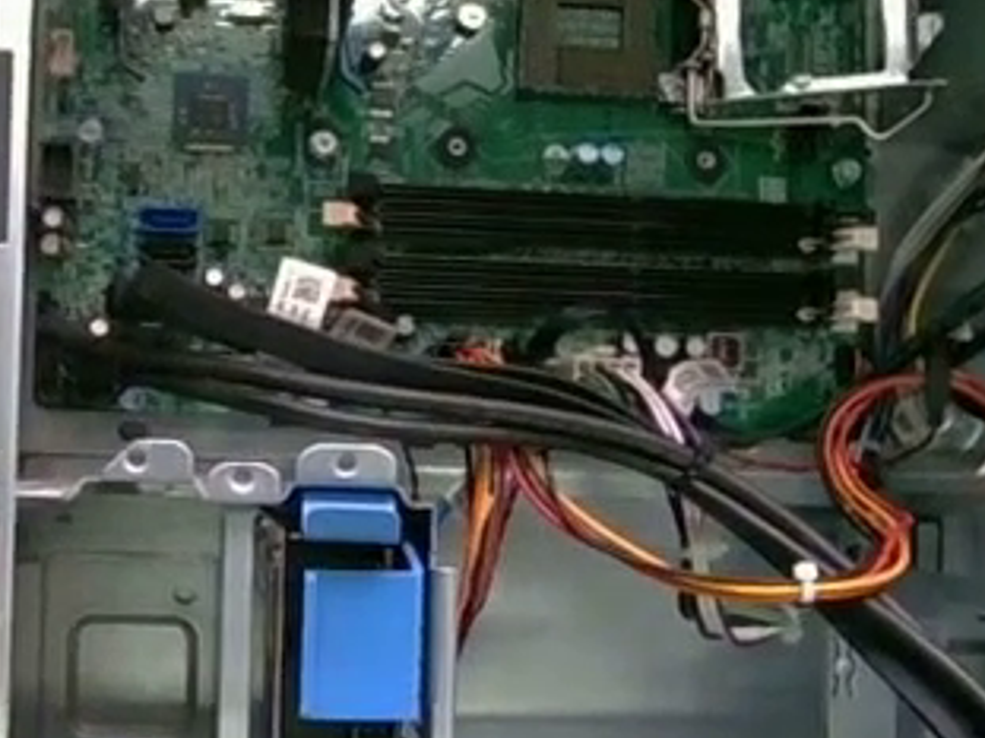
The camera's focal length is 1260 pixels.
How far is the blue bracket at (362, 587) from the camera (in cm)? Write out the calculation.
True size ≈ 4.0 cm
Edge pixels: (362, 495), (362, 723)
Apparent size = 723 − 495 = 228 px
Distance = focal length × true size ÷ apparent size = 1260 × 4.0 ÷ 228 = 22.1 cm
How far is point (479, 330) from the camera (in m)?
0.359
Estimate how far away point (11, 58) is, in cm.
20.6
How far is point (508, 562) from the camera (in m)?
0.381
